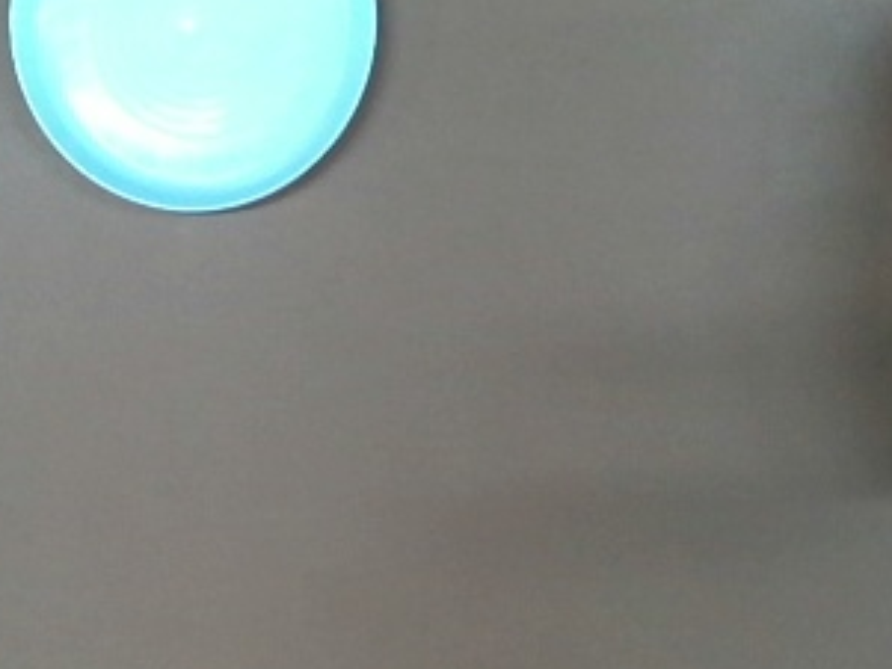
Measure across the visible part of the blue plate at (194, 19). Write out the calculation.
Actual size ≈ 18.7 cm
Opposite edges: (7, 20), (377, 20)
Apparent size = 377 - 7 = 370 px
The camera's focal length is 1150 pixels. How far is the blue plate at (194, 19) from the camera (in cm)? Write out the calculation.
Distance from the camera = focal length × actual size / apparent size = 1150 × 18.7 / 370 = 58.1 cm
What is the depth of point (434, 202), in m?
0.599
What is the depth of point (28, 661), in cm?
65.3
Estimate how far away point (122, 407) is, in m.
0.626
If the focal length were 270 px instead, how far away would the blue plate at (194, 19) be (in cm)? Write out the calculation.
Distance from the camera = focal length × actual size / apparent size = 270 × 18.7 / 370 = 13.6 cm
